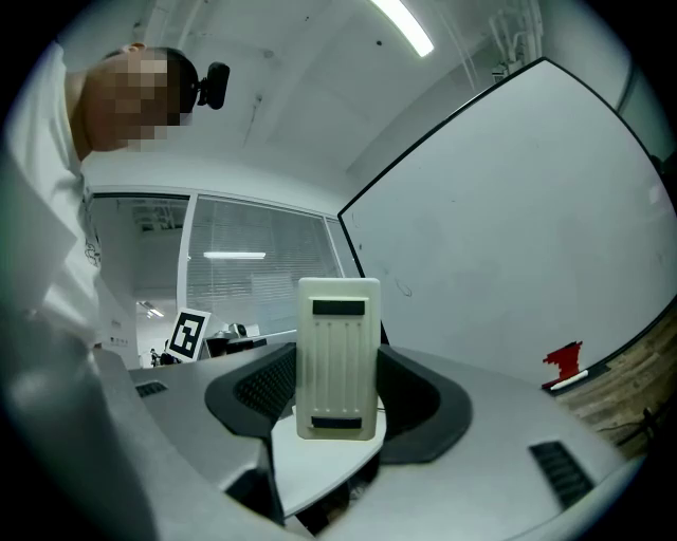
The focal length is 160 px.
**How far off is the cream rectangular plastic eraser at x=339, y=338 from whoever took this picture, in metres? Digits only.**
0.091

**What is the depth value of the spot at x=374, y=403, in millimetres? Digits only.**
76

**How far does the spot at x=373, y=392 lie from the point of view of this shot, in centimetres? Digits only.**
8.0

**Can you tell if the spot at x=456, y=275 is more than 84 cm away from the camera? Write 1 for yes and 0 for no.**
0

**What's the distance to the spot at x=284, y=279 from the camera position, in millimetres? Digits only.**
1179

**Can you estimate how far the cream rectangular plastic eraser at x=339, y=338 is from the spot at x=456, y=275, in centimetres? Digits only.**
46.3

